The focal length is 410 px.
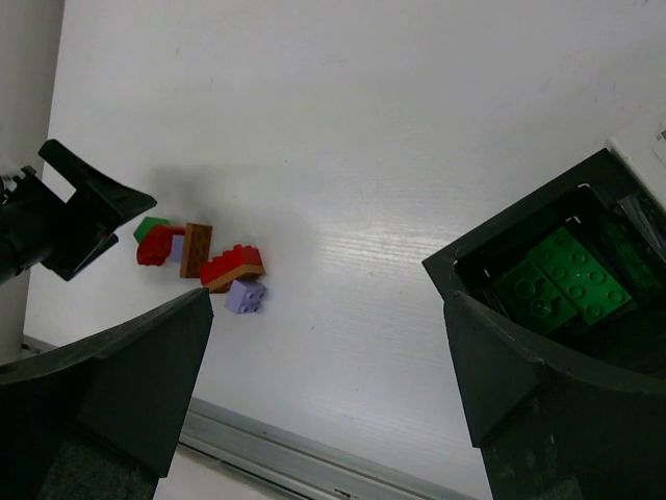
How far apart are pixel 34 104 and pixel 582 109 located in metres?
0.832

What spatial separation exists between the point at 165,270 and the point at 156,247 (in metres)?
0.040

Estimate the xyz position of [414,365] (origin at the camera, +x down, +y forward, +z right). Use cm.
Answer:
(10.4, 35.9, 6.4)

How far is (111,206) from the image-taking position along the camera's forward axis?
1.270 ft

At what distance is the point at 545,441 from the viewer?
75mm

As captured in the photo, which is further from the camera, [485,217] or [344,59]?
[344,59]

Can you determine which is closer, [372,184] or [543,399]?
[543,399]

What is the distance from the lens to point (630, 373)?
0.077 m

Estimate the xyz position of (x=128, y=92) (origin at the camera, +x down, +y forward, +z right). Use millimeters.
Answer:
(-221, 578, -305)

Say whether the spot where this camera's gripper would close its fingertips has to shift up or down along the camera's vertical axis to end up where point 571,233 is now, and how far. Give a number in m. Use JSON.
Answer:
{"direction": "up", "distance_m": 0.028}

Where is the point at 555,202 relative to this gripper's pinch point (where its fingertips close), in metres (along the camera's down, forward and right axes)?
(-0.041, 0.053, 0.112)

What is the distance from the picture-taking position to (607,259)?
26.6 centimetres

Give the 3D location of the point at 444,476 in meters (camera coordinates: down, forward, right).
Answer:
(0.193, 0.340, 0.086)

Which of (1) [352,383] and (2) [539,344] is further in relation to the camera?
(1) [352,383]

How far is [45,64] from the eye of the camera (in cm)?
71.1

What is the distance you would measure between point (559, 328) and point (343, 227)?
20.8cm

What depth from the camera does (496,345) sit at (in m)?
0.099

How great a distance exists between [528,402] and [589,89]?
1.030ft

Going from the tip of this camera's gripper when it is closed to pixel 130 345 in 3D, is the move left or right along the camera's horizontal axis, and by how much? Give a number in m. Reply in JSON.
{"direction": "left", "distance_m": 0.043}

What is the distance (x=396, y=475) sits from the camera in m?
0.363

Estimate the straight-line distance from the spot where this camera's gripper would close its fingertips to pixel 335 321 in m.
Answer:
0.254

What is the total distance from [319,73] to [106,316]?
43.4cm

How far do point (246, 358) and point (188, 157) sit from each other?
0.257 m

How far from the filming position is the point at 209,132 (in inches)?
19.52

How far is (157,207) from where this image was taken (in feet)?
1.740

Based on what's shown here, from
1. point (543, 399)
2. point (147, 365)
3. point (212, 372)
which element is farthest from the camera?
point (212, 372)

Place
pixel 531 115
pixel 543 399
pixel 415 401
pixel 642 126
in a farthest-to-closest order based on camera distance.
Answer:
1. pixel 415 401
2. pixel 531 115
3. pixel 642 126
4. pixel 543 399
